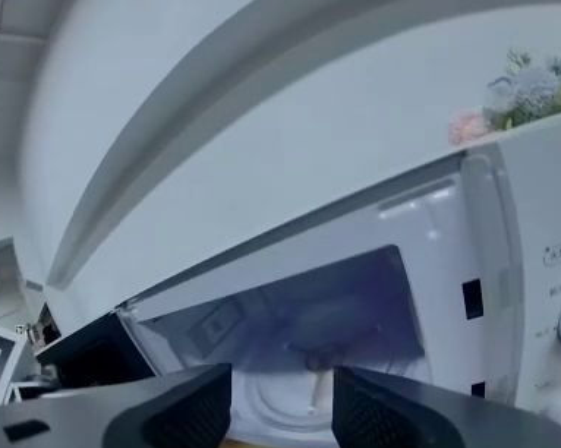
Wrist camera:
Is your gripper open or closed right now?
Open
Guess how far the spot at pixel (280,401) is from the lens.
22.2 centimeters
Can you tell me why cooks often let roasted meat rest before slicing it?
Resting lets the meat hold on to more of its juices when it is cut.
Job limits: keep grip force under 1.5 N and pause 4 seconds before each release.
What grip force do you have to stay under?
I have to stay under 1.5 N of grip force.
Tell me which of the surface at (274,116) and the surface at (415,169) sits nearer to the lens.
the surface at (415,169)
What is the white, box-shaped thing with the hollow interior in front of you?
It is a microwave oven with its door open.
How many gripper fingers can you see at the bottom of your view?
Two
